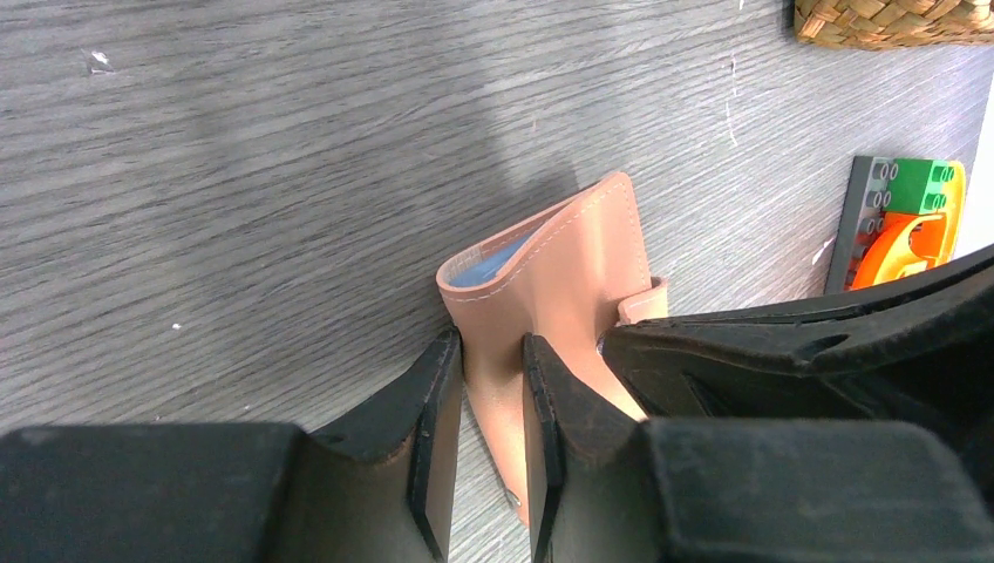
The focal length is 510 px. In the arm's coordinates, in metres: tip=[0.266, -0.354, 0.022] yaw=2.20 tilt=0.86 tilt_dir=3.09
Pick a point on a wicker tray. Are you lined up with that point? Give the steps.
Wicker tray: pixel (860, 24)
Going straight down, the gripper lands at: (486, 345)
Gap right in the image ~ 0.165 m
Gap up in the image ~ 0.106 m
Image right, in the arm's axes = (cos(yaw), sin(yaw)) = (cos(2.20), sin(2.20)) = (-0.589, 0.808)
Image up, in the arm's axes = (-sin(yaw), cos(yaw)) = (-0.808, -0.589)
Move = gap right * image right + gap up * image up = 0.165 * (-0.589, 0.808) + 0.106 * (-0.808, -0.589) = (-0.183, 0.071) m
New position = tip + move = (0.266, -0.354) + (-0.183, 0.071) = (0.083, -0.283) m
Length of the move = sqrt((-0.183)**2 + 0.071**2) = 0.196 m
Lined up (within 0.02 m)? 0.196 >= 0.02, so no
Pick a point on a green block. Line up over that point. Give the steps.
Green block: pixel (919, 181)
Going straight down, the gripper lands at: (486, 345)
Gap right in the image ~ 0.295 m
Gap up in the image ~ 0.041 m
Image right, in the arm's axes = (cos(yaw), sin(yaw)) = (cos(2.20), sin(2.20)) = (-0.589, 0.808)
Image up, in the arm's axes = (-sin(yaw), cos(yaw)) = (-0.808, -0.589)
Move = gap right * image right + gap up * image up = 0.295 * (-0.589, 0.808) + 0.041 * (-0.808, -0.589) = (-0.207, 0.214) m
New position = tip + move = (0.266, -0.354) + (-0.207, 0.214) = (0.059, -0.140) m
Length of the move = sqrt((-0.207)**2 + 0.214**2) = 0.298 m
Lined up before the move (within 0.02 m)? 0.298 >= 0.02, so no
